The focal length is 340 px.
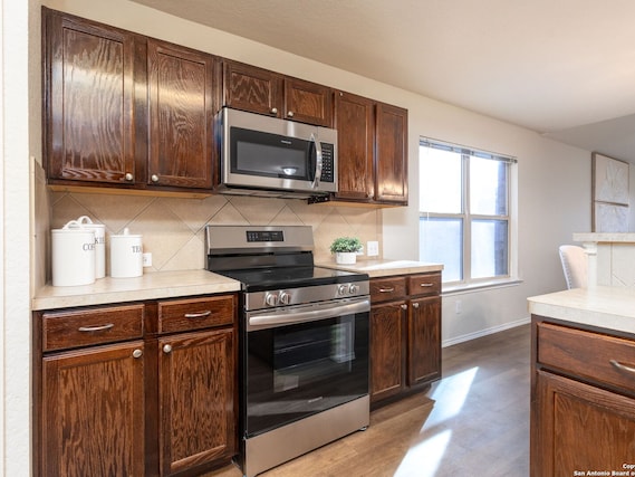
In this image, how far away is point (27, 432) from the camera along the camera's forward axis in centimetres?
121

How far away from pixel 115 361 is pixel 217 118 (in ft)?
4.38

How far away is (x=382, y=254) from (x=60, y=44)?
2607mm

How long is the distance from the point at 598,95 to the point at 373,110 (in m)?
2.61

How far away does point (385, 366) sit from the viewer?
2.31 meters

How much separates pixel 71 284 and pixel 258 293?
83 cm

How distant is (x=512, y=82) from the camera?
10.4 feet

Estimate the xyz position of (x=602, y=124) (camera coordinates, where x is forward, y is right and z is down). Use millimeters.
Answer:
(4503, 3709, -1484)

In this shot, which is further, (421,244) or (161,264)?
(421,244)

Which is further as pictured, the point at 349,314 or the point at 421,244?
the point at 421,244

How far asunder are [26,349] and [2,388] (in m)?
0.14

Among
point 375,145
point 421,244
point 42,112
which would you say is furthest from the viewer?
point 421,244

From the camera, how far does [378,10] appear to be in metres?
2.08

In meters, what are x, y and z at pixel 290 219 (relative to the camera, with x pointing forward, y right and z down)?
(2.59, -0.20, -0.14)

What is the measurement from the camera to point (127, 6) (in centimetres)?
199

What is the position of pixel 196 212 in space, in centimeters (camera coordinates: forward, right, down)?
(219, -78, -17)

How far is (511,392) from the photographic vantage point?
2601 mm

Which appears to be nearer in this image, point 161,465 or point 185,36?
point 161,465

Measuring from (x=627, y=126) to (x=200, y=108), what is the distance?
5698 millimetres

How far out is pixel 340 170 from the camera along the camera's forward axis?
246 centimetres

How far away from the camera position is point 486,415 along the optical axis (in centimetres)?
229

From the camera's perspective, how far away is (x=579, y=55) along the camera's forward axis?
2.69 metres

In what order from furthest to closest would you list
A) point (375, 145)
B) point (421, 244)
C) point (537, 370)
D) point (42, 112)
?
point (421, 244) → point (375, 145) → point (42, 112) → point (537, 370)
